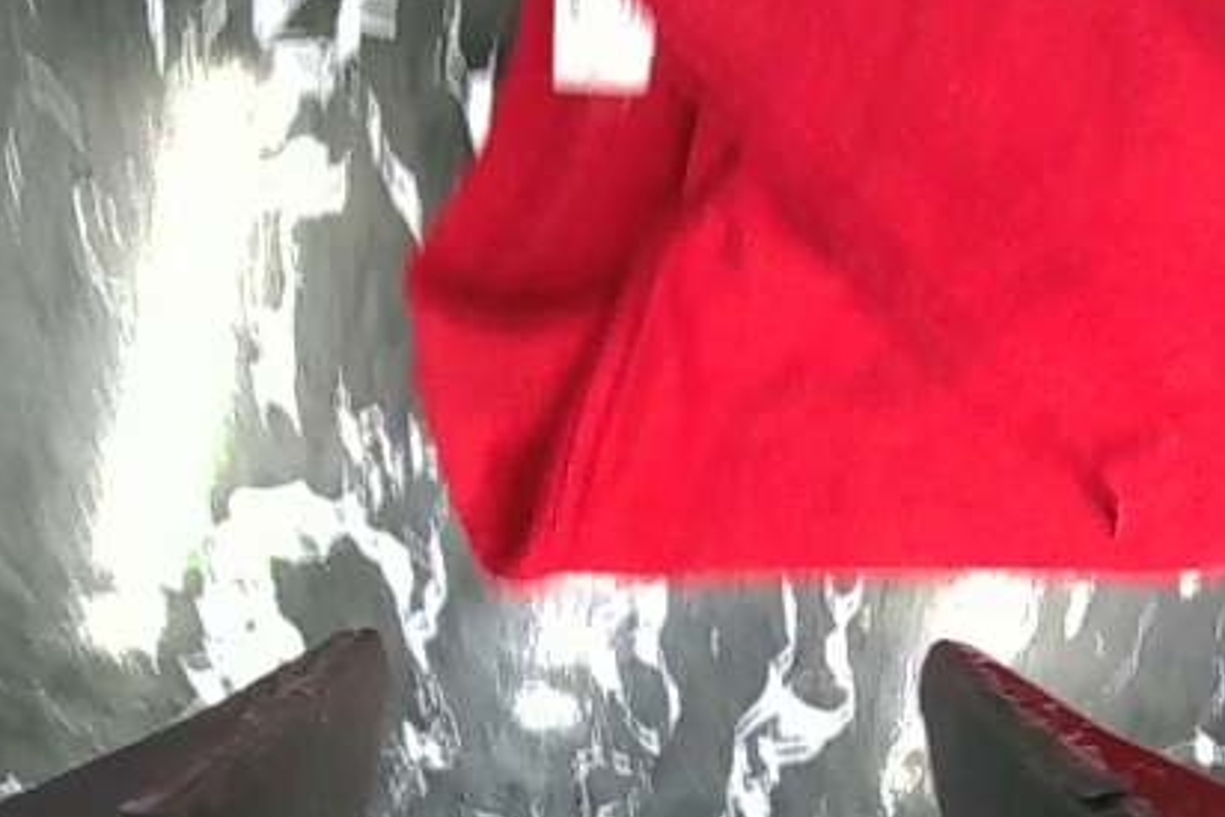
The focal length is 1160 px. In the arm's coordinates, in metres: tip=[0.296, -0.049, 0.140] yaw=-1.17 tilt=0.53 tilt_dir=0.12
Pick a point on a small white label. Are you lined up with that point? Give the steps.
Small white label: pixel (599, 34)
Going straight down, the gripper lands at: (575, 424)
Gap right in the picture ≈ 0.006 m
Gap up in the picture ≈ 0.080 m
Picture right, in the arm's axes = (cos(yaw), sin(yaw)) = (cos(-1.17), sin(-1.17)) = (0.390, -0.921)
Picture up, in the arm's axes = (-sin(yaw), cos(yaw)) = (0.921, 0.390)
Move = gap right × picture right + gap up × picture up = 0.006 × (0.390, -0.921) + 0.080 × (0.921, 0.390) = (0.076, 0.026) m
Goal = tip + move = (0.296, -0.049) + (0.076, 0.026) = (0.372, -0.023) m
Length of the move = √(0.076² + 0.026²) = 0.080 m
Lined up (within 0.02 m)? 0.080 ≥ 0.02, so no
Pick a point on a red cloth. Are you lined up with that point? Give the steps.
Red cloth: pixel (1101, 188)
Going straight down, the gripper lands at: (575, 424)
Gap right in the picture ≈ 0.121 m
Gap up in the picture ≈ 0.050 m
Picture right, in the arm's axes = (cos(yaw), sin(yaw)) = (cos(-1.17), sin(-1.17)) = (0.390, -0.921)
Picture up, in the arm's axes = (-sin(yaw), cos(yaw)) = (0.921, 0.390)
Move = gap right × picture right + gap up × picture up = 0.121 × (0.390, -0.921) + 0.050 × (0.921, 0.390) = (0.093, -0.092) m
Goal = tip + move = (0.296, -0.049) + (0.093, -0.092) = (0.389, -0.141) m
Length of the move = √(0.093² + (-0.092)²) = 0.131 m
Lined up (within 0.02 m)? 0.131 ≥ 0.02, so no
